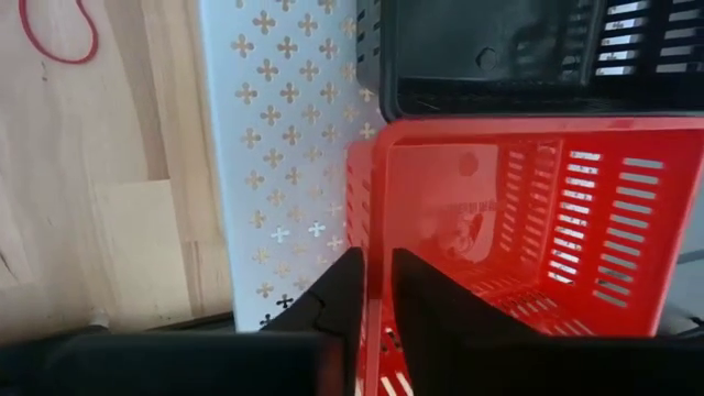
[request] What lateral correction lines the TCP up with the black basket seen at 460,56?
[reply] Right 39 millimetres.
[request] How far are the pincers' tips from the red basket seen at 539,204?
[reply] 129 millimetres.
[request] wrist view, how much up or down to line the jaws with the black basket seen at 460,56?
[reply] Up 60 millimetres.
